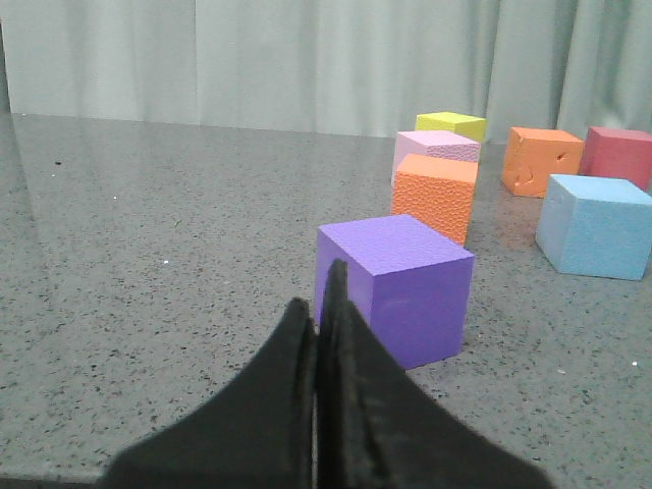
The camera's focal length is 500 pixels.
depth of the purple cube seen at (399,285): 23 cm
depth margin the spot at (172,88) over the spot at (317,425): 65 cm
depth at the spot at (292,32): 72 cm
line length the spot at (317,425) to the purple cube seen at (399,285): 13 cm
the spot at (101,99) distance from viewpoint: 76 cm
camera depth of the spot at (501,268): 37 cm
